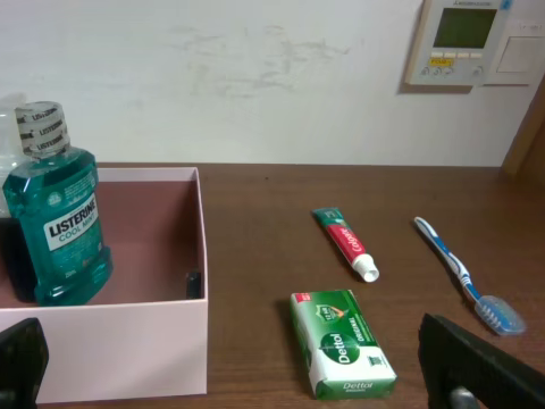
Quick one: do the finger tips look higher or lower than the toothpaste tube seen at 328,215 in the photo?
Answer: lower
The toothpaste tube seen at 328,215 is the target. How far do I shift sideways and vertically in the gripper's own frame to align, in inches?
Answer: 5.2 inches right, 5.3 inches down
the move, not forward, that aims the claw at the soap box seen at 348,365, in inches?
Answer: 3.4 inches right, 5.4 inches down
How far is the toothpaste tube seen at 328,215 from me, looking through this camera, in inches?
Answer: roughly 18.3 inches
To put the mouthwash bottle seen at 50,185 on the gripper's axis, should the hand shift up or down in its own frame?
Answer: down
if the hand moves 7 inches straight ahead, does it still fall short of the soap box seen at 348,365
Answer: no
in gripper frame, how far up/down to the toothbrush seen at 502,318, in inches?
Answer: 6.0 inches down
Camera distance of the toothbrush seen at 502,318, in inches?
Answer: roughly 12.6 inches
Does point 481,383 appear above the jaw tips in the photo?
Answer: no
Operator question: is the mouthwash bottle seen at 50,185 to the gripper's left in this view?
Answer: yes
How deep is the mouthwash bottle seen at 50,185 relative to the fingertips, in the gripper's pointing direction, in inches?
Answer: roughly 6.7 inches
